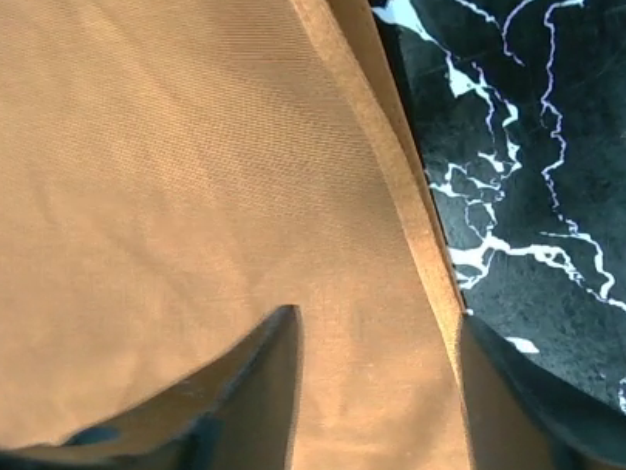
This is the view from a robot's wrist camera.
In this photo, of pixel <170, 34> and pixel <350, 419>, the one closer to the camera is pixel <170, 34>.
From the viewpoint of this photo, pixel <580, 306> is 0.158 m away.
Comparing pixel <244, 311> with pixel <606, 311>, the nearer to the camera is pixel <606, 311>.
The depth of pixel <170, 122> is 0.168 m.
